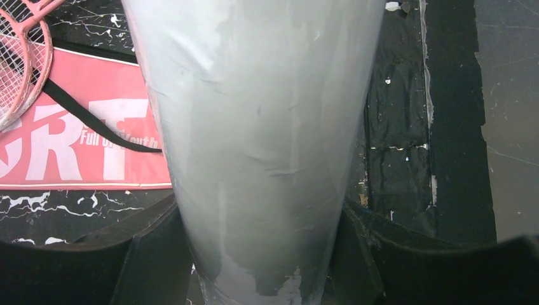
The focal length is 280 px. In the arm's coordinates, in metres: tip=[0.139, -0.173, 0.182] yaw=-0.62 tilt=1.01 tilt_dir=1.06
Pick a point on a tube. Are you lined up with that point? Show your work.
Tube: at (255, 65)
Where the gripper would land, going straight down: (260, 187)
Error right in the picture ≈ 0.016 m
Error up in the picture ≈ 0.025 m
Picture right, in the arm's axes = (cos(yaw), sin(yaw)) = (cos(-0.62), sin(-0.62)) = (0.814, -0.581)
Picture up, in the arm's axes = (-sin(yaw), cos(yaw)) = (0.581, 0.814)
Move = error right · picture right + error up · picture up = 0.016 · (0.814, -0.581) + 0.025 · (0.581, 0.814) = (0.028, 0.011) m
Goal = tip + move = (0.139, -0.173) + (0.028, 0.011) = (0.167, -0.162) m
Distance to move = √(0.028² + 0.011²) = 0.030 m
Lined up (within 0.02 m)? 0.030 ≥ 0.02, so no
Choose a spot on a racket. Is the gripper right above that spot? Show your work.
Racket: at (25, 34)
Where the gripper would land, going straight down: (260, 187)
Error right in the picture ≈ -0.350 m
Error up in the picture ≈ 0.204 m
Picture right, in the arm's axes = (cos(yaw), sin(yaw)) = (cos(-0.62), sin(-0.62)) = (0.814, -0.581)
Picture up, in the arm's axes = (-sin(yaw), cos(yaw)) = (0.581, 0.814)
Move = error right · picture right + error up · picture up = -0.350 · (0.814, -0.581) + 0.204 · (0.581, 0.814) = (-0.166, 0.369) m
Goal = tip + move = (0.139, -0.173) + (-0.166, 0.369) = (-0.027, 0.196) m
Distance to move = √((-0.166)² + 0.369²) = 0.405 m
Lined up (within 0.02 m)? 0.405 ≥ 0.02, so no
